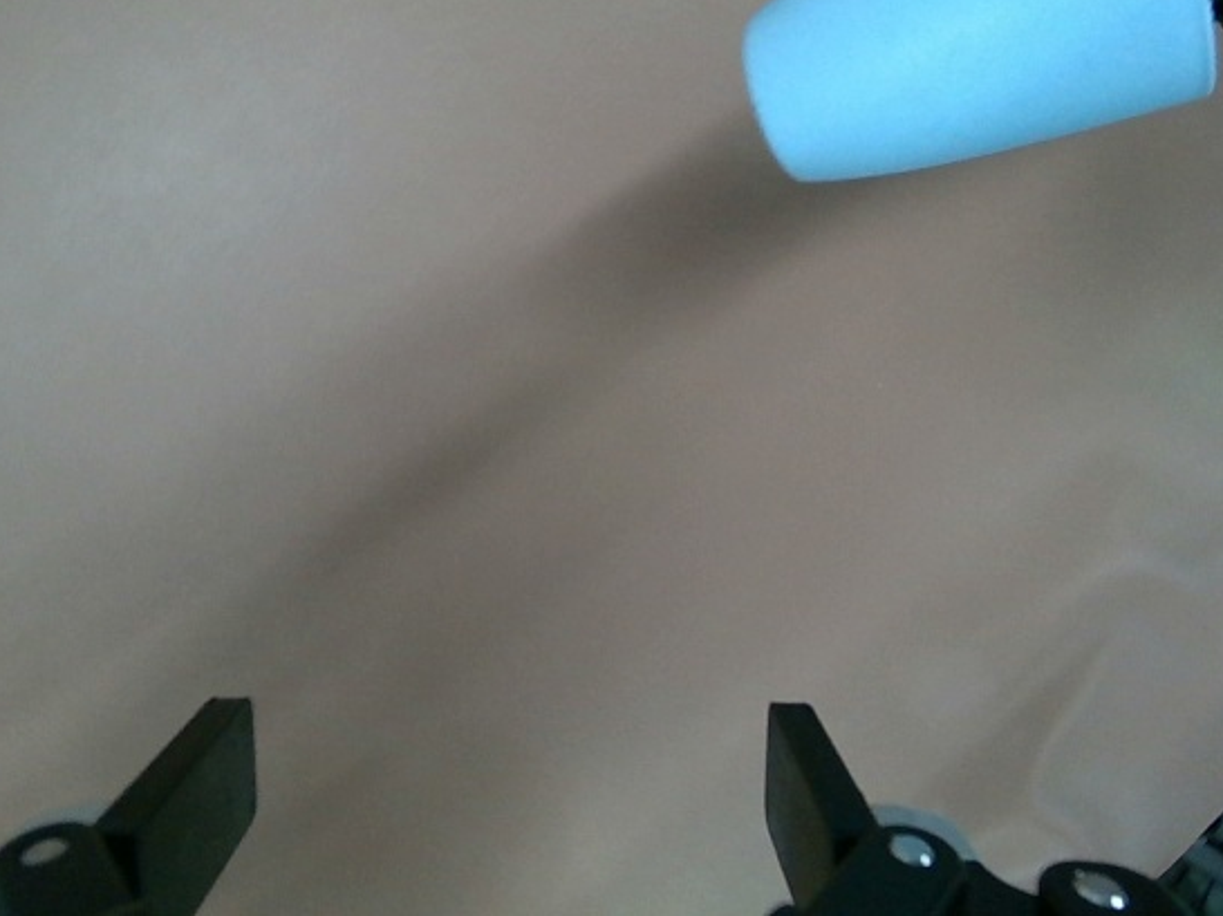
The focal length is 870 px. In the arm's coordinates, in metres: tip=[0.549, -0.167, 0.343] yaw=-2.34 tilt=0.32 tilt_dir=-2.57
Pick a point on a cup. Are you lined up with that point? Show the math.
Cup: at (1002, 10)
Going straight down, the gripper lands at: (365, 412)
Offset right in the image ≈ 0.162 m
Offset up in the image ≈ 0.152 m
Image right, in the arm's axes = (cos(yaw), sin(yaw)) = (cos(-2.34), sin(-2.34)) = (-0.696, -0.718)
Image up, in the arm's axes = (-sin(yaw), cos(yaw)) = (0.718, -0.696)
Move = offset right × image right + offset up × image up = 0.162 × (-0.696, -0.718) + 0.152 × (0.718, -0.696) = (-0.004, -0.222) m
New position = tip + move = (0.549, -0.167) + (-0.004, -0.222) = (0.545, -0.389) m
Distance to move = √((-0.004)² + (-0.222)²) = 0.222 m
Lined up (within 0.02 m)? 0.222 ≥ 0.02, so no
